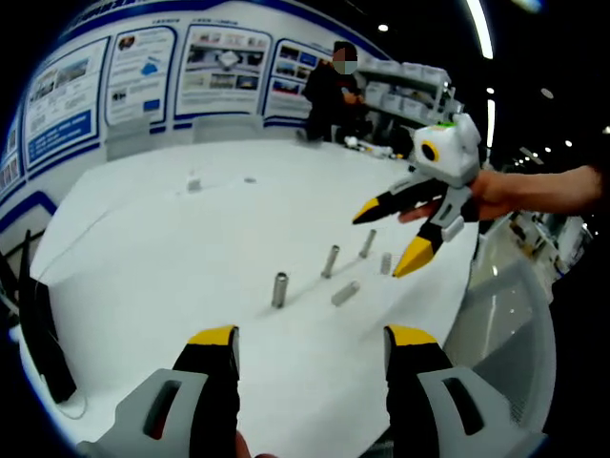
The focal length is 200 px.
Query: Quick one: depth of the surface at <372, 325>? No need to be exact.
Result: 10 inches from the camera.
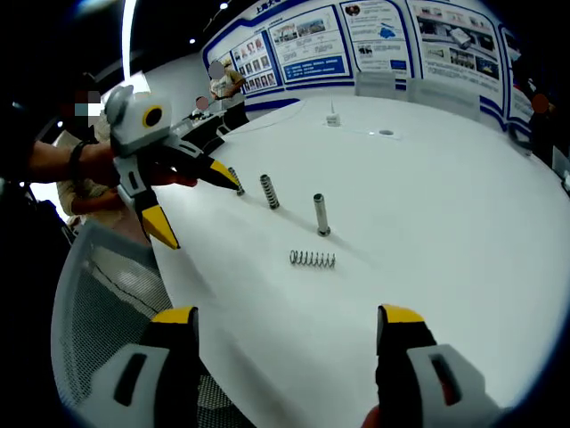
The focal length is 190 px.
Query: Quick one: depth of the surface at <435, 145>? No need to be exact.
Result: 13 inches from the camera.
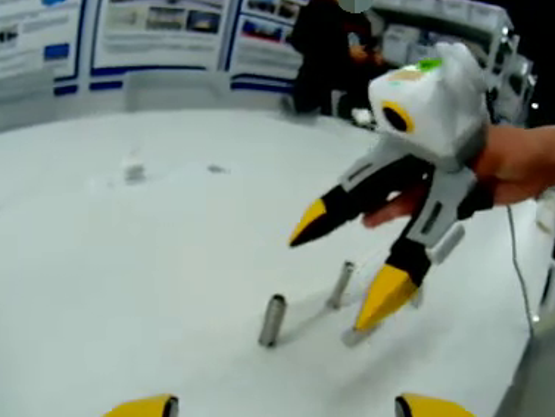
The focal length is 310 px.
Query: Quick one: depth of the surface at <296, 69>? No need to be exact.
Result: 103 inches from the camera.
